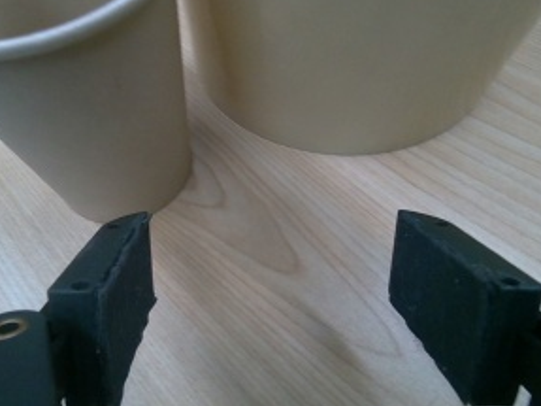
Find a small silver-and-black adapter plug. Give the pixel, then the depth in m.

I can't find the small silver-and-black adapter plug in this picture.

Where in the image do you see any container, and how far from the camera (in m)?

(364, 59), 0.126 m

